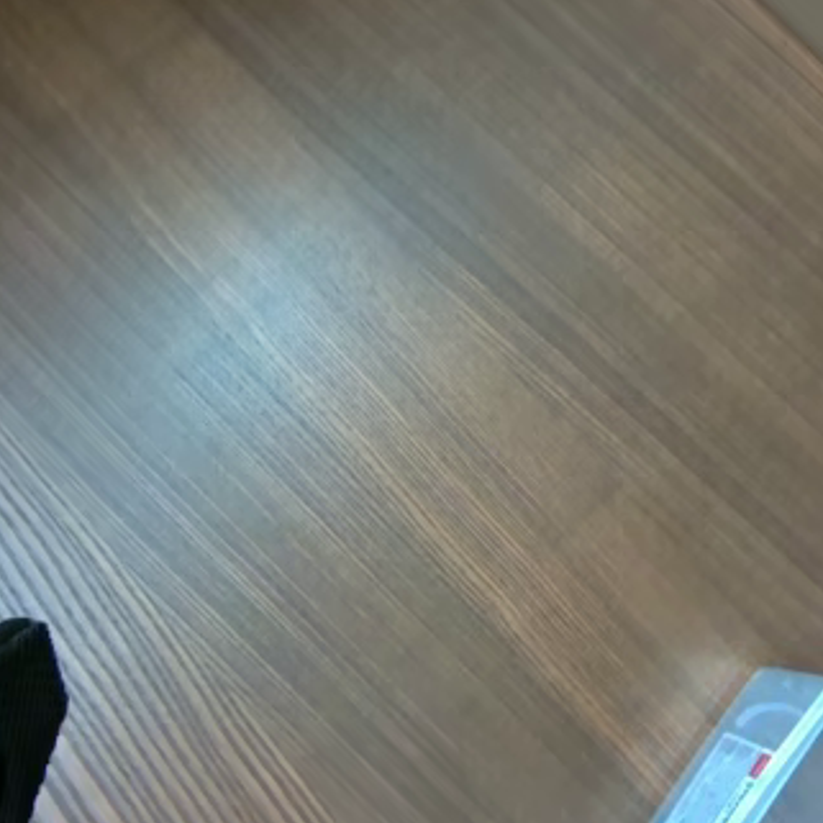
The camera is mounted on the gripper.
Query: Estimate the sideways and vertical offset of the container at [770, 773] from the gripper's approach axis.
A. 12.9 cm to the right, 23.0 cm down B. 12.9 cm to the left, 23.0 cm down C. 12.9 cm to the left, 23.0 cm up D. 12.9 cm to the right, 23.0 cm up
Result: A
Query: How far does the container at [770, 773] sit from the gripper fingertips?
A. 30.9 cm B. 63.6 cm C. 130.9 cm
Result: A
